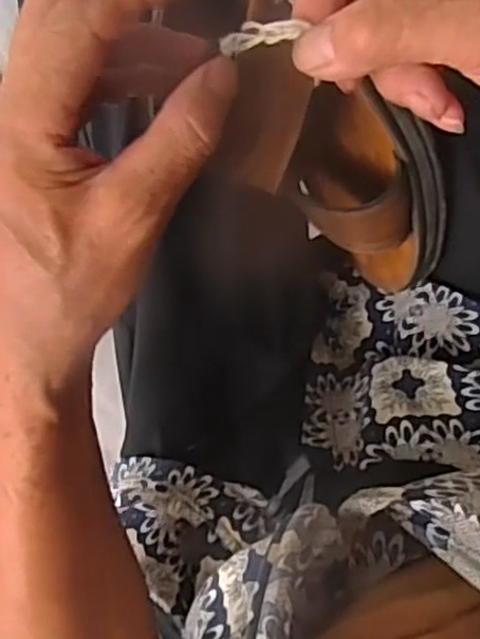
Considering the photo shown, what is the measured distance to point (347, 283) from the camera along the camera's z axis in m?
0.47

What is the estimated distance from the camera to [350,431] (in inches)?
16.63

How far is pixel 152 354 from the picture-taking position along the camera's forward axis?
40.1 cm

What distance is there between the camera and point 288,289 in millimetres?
399

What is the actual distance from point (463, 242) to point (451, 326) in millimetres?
55

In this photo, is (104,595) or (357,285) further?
(357,285)

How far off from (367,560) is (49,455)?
0.16 m

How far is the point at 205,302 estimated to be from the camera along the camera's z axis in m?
0.39

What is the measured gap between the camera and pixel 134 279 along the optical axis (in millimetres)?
274

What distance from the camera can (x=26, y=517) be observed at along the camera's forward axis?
11.90 inches

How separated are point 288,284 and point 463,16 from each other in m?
0.18

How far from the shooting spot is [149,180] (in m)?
0.26

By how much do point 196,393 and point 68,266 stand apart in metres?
0.16

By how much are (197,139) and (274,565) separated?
0.17 m

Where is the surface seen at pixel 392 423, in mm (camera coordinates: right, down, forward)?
(84, 57, 402)

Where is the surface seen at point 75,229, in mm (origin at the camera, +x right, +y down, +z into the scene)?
(-60, -33, 261)

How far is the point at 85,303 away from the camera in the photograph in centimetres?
27.0

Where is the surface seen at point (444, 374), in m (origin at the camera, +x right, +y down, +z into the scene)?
(0.113, 0.030, 0.404)

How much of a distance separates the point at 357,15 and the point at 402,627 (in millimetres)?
249
